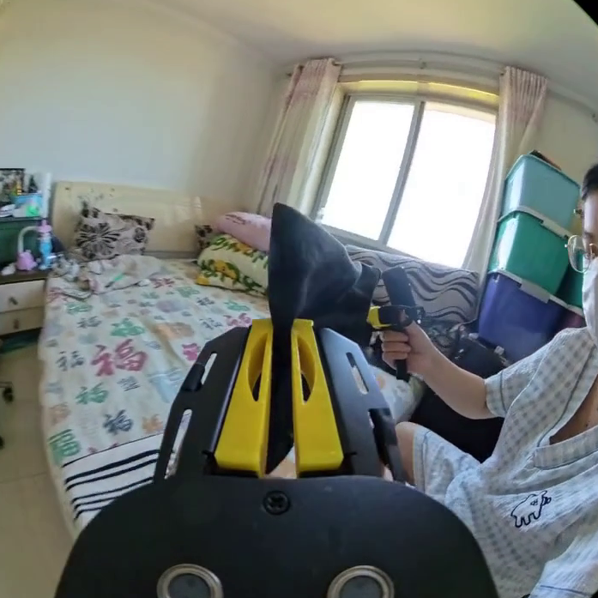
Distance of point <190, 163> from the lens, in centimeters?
189
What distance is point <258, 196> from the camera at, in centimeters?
232
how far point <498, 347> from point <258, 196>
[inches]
91
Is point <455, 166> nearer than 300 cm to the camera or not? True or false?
true
